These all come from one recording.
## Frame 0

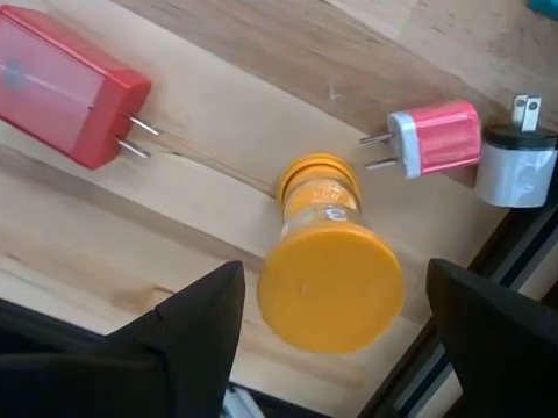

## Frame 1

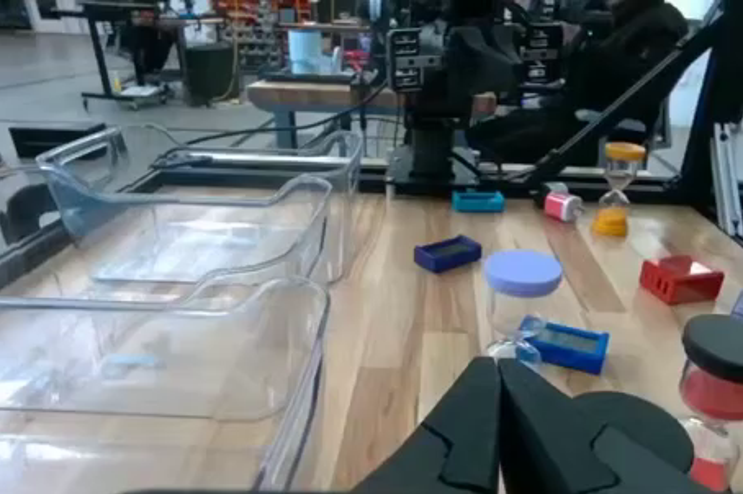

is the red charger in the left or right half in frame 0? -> left
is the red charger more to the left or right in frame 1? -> right
